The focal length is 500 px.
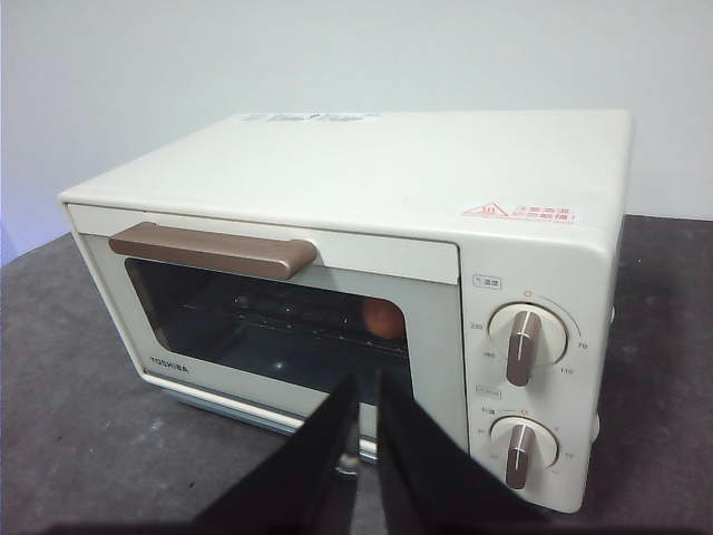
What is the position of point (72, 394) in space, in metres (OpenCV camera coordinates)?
(-0.280, 0.123, 0.483)

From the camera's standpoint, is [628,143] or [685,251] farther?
[685,251]

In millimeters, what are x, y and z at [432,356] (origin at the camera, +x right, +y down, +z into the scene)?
(38, 51, 281)

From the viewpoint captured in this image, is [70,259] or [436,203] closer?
[436,203]

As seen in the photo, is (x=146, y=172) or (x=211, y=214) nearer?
(x=211, y=214)

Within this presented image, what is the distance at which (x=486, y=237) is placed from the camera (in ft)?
0.741

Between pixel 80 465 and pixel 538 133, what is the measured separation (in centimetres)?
43.0

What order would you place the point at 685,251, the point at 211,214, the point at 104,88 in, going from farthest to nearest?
the point at 104,88 > the point at 685,251 > the point at 211,214

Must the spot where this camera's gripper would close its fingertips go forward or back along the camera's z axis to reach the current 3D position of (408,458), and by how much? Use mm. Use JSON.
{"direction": "back", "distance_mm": 43}

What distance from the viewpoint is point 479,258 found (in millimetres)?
232

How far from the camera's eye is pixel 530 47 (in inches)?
23.81

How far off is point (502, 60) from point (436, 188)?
1.399 feet

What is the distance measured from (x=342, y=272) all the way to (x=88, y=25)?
2.554ft

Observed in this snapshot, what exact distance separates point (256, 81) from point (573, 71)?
0.438m

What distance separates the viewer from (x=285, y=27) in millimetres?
697

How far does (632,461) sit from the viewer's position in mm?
348

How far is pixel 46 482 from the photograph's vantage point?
39.4cm

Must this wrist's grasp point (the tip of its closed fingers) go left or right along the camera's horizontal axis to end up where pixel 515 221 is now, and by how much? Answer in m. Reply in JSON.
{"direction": "right", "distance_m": 0.068}

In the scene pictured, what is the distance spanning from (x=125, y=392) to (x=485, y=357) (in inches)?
14.46

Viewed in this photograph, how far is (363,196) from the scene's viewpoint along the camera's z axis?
11.05 inches

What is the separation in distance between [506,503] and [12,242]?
4.638ft

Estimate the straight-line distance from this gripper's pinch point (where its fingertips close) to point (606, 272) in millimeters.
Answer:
134

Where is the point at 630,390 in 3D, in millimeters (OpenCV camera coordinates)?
(211, 100, 404)

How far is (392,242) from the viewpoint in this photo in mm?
250

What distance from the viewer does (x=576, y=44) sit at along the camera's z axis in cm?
58.5

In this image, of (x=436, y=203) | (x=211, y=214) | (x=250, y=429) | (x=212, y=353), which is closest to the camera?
(x=436, y=203)

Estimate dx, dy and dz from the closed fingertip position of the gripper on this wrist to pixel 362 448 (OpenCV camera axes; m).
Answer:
(-0.003, 0.100, 0.233)
